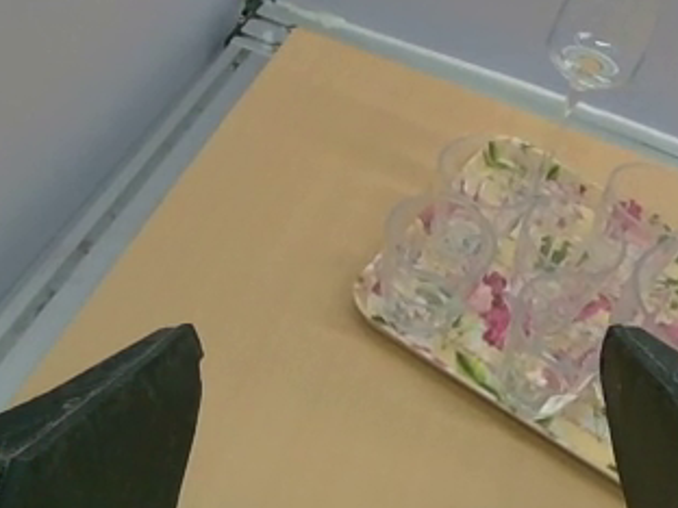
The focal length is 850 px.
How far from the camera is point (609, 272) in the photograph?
565 mm

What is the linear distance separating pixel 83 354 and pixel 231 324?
0.267 feet

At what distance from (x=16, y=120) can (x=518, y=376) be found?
320mm

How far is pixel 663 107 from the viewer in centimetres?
67.2

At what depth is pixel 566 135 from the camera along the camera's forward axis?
665 mm

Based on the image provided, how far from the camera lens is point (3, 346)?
0.504 meters

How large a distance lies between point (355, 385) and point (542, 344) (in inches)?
4.80

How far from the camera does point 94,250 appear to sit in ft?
1.805

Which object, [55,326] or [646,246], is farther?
[646,246]

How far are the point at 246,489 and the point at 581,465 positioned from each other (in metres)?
0.187

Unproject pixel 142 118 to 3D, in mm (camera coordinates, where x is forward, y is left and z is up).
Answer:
(638, 142, 99)

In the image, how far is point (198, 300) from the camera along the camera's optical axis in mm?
511

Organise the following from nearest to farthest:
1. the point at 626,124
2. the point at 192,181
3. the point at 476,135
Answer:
the point at 192,181, the point at 476,135, the point at 626,124

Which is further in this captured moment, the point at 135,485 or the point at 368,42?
the point at 368,42

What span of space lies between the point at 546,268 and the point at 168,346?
454mm

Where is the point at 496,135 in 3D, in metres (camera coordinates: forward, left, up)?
(0.633, -0.119, 0.089)

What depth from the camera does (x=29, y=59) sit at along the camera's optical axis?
479 millimetres

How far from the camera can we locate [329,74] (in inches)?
26.30

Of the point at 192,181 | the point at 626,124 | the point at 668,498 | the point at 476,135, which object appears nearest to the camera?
the point at 668,498

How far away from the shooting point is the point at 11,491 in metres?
0.088

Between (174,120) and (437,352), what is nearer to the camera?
(437,352)

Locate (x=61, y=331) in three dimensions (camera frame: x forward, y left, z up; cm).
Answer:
(50.1, 15.5, -4.4)

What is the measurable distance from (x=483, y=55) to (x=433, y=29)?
0.047 m
